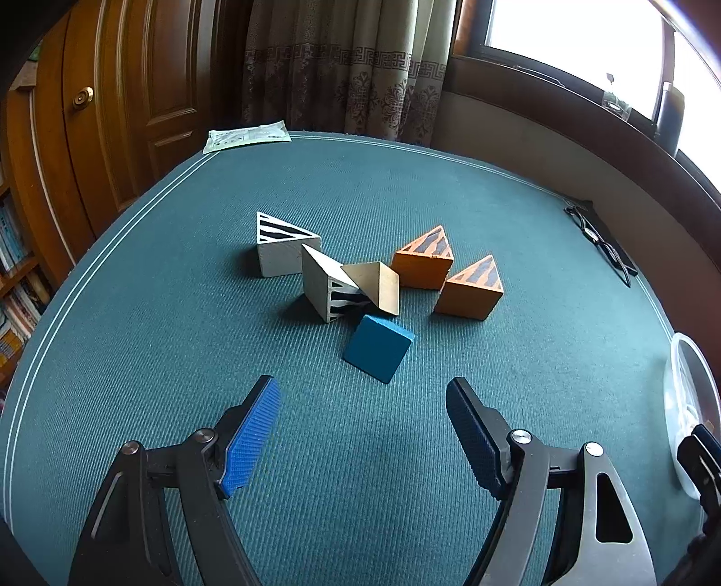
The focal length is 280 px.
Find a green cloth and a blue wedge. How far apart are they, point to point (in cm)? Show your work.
Green cloth: pixel (135, 361), depth ≈ 12.6 cm
Blue wedge: pixel (378, 354), depth ≈ 14.3 cm
Offset across the image ≈ 14.7 cm
Depth offset = 14.3 - 12.6 = 1.7 cm
Distance = √(offset across the image² + depth offset²) = √(14.7² + 1.7²) = 14.8 cm
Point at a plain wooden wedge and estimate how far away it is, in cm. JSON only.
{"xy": [376, 286], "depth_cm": 15.2}
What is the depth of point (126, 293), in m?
0.156
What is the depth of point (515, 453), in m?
0.064
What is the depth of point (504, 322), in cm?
18.2
